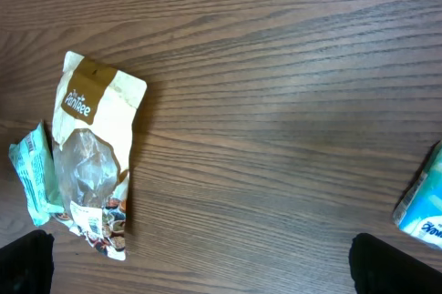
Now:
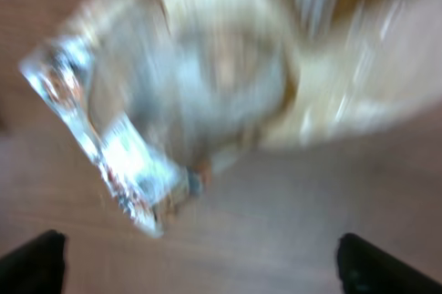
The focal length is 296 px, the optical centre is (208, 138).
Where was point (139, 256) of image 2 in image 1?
[153, 290]
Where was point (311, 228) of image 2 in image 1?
[257, 261]
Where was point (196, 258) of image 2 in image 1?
[190, 289]
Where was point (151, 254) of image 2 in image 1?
[160, 288]
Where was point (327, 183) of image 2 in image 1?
[261, 231]
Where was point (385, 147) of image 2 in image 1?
[289, 207]
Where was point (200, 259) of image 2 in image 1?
[192, 289]
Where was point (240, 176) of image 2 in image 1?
[210, 229]
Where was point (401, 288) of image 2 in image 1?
on the gripper
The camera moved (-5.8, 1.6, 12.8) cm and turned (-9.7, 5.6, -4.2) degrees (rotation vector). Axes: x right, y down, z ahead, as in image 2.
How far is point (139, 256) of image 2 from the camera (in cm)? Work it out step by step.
Match in image 1: (153, 290)
Lens distortion: small
Without the rotation = (153, 290) rotated by (9.7, -5.6, 4.2) degrees = (118, 229)
Parallax in y = 229 − 256 = -27 px
Pixels from centre = 229 − 138 = 91 px
Depth = (focal length × move down − pixels from centre × move ahead) ÷ parallax = (296 × 1.6 − 91 × 12.8) ÷ (-27) = (473.6 − 1164.8) ÷ (-27) = -691.2 ÷ (-27) = 25.6 cm
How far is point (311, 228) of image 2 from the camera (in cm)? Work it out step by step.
Match in image 1: (257, 261)
Lens distortion: small
Without the rotation = (257, 261) rotated by (9.7, -5.6, 4.2) degrees = (219, 207)
Parallax in x = 219 − 311 = -92 px
Pixels from centre = 219 − 208 = 11 px
Depth = (focal length × move right − pixels from centre × move ahead) ÷ parallax = (296 × (-5.8) − 11 × 12.8) ÷ (-92) = (-1716.8 − 140.8) ÷ (-92) = -1857.6 ÷ (-92) = 20.2 cm
